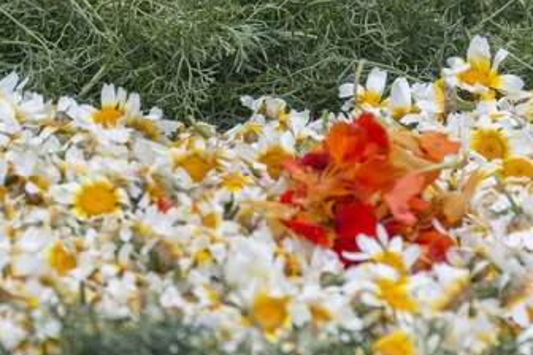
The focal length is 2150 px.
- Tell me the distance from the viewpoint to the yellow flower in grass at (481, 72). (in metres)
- 1.29 m
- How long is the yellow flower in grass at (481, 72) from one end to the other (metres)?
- 0.05 m
